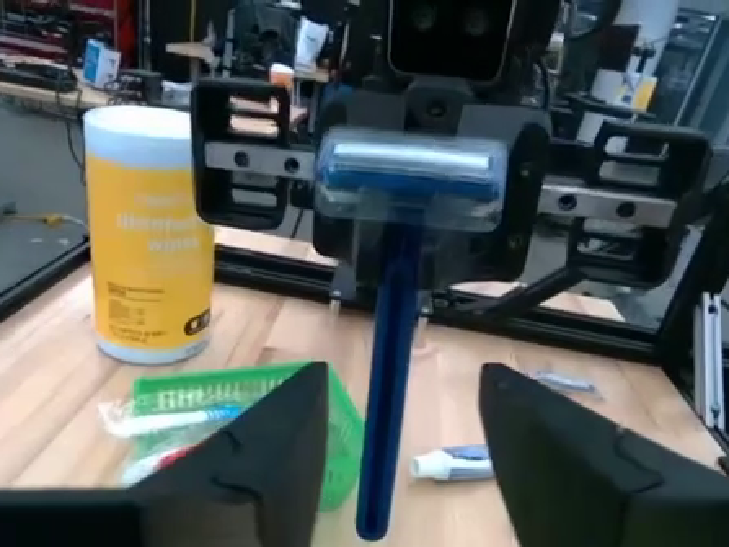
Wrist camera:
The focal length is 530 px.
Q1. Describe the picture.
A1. A blue razor stands out in front of a robot gripper over a wooden table, with a yellow wipes canister, a green basket holding wrapped items, and a toothpaste-like tube nearby.

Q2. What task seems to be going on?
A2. Robotic handling of toiletries

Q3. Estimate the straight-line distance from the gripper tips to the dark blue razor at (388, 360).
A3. The fingertips are 19 mm from the dark blue razor at (388, 360).

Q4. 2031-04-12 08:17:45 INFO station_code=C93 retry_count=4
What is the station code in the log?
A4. The station code is C93.

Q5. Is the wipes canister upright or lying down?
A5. Upright

